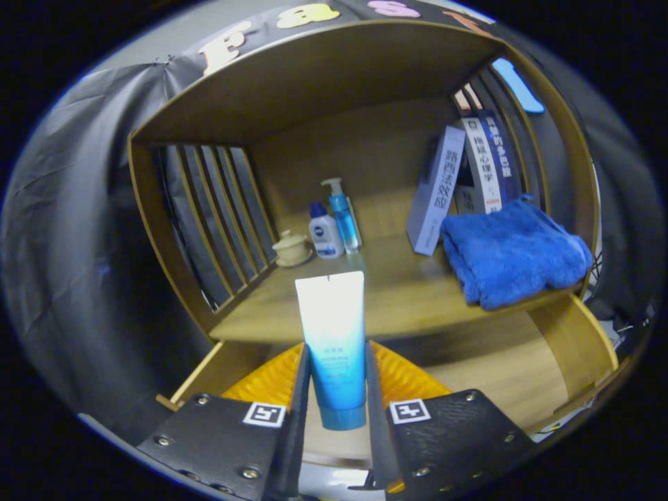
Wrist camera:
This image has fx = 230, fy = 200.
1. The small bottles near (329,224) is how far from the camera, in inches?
Approx. 18.1 in.
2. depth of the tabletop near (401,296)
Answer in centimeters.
Approx. 27.8 cm.
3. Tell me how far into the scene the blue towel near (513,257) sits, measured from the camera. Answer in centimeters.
Approx. 17.8 cm.
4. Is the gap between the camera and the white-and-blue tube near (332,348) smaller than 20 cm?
Yes.
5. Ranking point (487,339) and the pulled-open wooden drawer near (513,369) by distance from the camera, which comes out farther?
Point (487,339).
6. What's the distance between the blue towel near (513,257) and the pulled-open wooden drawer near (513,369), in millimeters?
Approx. 180 mm.
